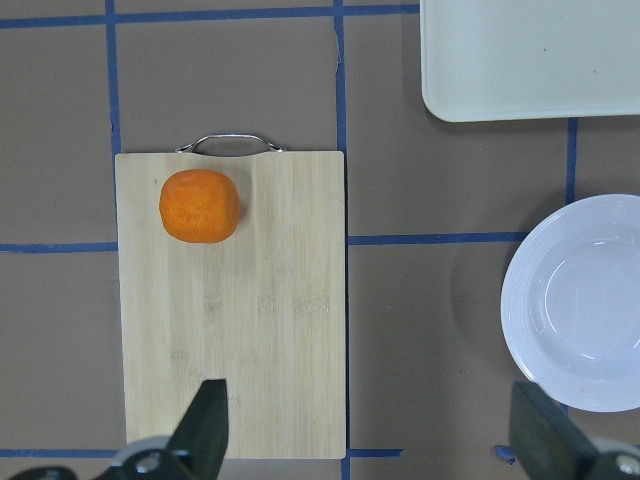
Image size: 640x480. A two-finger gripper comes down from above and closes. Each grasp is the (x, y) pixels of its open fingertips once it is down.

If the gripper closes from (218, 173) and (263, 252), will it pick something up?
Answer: No

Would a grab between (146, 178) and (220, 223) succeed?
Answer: No

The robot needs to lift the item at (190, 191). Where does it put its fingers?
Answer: [[155, 206], [245, 206]]

